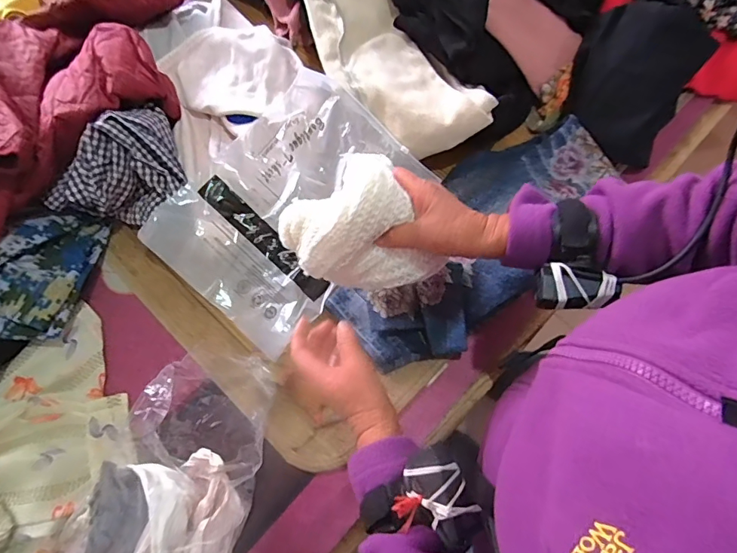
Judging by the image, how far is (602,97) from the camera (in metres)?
0.682

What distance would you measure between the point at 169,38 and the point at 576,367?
0.797 m

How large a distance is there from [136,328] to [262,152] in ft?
1.028

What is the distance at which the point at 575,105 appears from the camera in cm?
68.9

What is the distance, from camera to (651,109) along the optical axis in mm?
678

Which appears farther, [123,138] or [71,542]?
[123,138]

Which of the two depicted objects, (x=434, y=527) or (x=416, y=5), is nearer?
(x=434, y=527)

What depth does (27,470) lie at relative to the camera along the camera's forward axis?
1.818ft

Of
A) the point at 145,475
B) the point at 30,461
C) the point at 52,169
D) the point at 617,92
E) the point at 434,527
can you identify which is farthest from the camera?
the point at 617,92

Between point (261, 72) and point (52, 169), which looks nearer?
point (52, 169)

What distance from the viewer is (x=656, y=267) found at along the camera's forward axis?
1.254 ft

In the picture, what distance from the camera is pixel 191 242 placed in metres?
0.654

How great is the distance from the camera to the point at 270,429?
0.601 metres

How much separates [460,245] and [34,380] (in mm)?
575

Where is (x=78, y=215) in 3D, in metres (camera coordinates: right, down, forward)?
(-0.425, -0.090, 0.671)

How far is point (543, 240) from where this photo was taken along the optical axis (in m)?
0.409

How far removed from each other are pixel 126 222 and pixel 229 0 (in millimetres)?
461

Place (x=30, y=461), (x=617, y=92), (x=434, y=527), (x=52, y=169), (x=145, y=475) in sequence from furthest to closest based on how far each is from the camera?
(x=617, y=92) > (x=52, y=169) > (x=30, y=461) > (x=145, y=475) > (x=434, y=527)

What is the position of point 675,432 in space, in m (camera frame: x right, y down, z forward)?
(0.128, 0.065, 0.190)

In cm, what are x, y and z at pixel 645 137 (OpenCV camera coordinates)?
(41.5, -20.9, 68.7)

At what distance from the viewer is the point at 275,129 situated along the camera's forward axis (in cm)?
69.0

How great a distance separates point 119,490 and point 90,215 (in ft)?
1.342

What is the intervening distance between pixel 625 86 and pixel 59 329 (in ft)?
2.825
